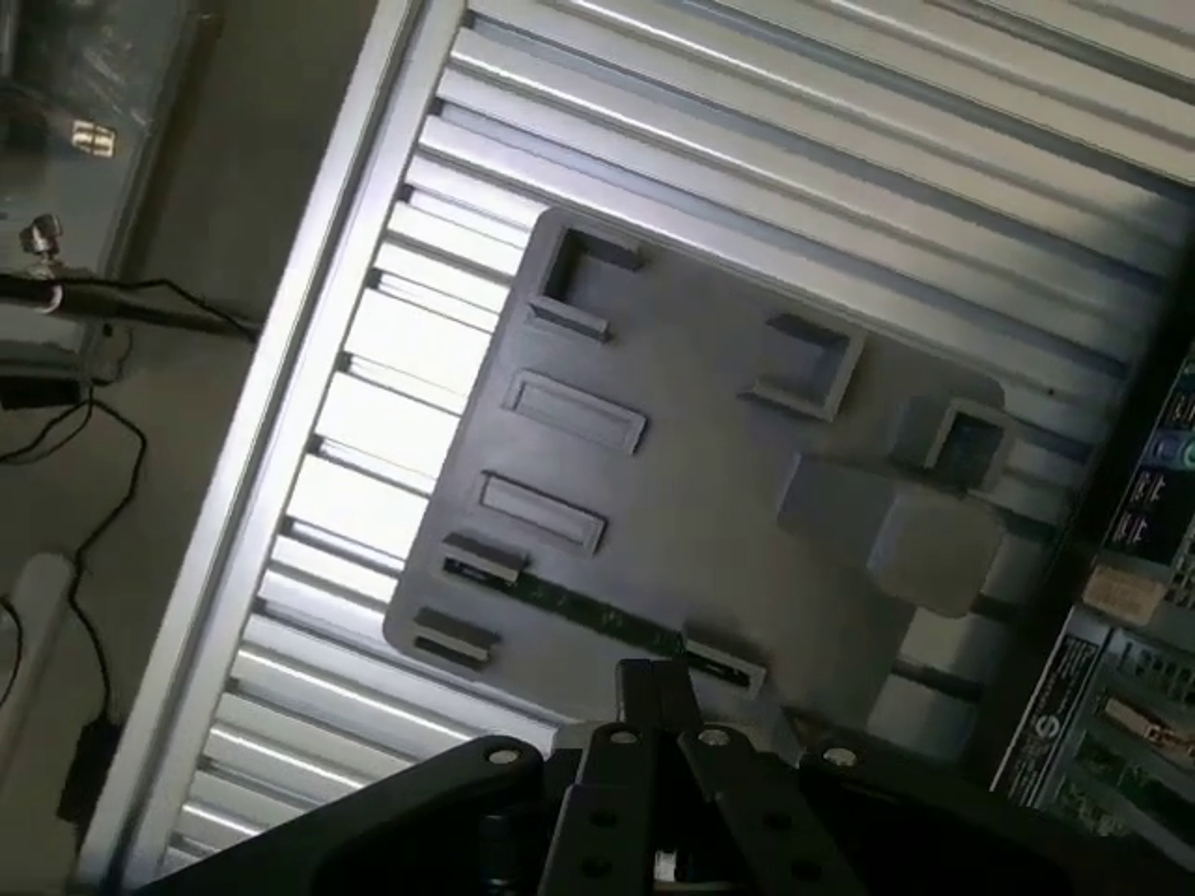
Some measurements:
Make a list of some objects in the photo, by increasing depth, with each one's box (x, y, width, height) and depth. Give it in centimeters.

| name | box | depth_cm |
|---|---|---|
| green RAM module | [443, 558, 306, 131] | 30.8 |
| gray plastic tray | [385, 211, 623, 515] | 31.0 |

